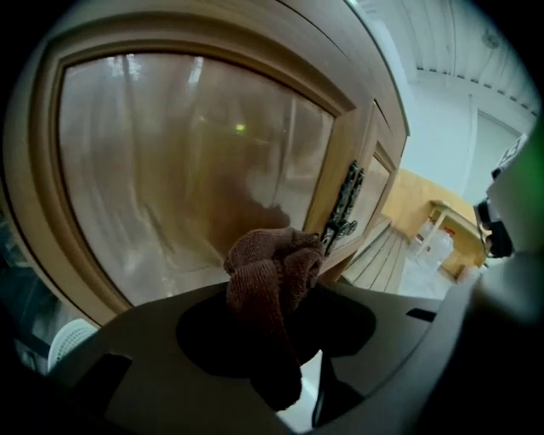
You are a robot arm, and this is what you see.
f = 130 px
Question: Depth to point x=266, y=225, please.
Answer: I'd say 0.098m.

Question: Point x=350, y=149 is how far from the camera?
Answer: 0.096m from the camera.

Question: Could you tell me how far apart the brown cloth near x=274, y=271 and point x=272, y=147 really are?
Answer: About 0.072m.

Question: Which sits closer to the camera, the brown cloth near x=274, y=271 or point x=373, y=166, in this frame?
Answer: Looks like the brown cloth near x=274, y=271.

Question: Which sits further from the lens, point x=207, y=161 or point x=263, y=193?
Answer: It would be point x=263, y=193.

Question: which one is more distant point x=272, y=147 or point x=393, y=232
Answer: The farther one is point x=393, y=232.

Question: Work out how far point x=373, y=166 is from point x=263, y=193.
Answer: 0.162m

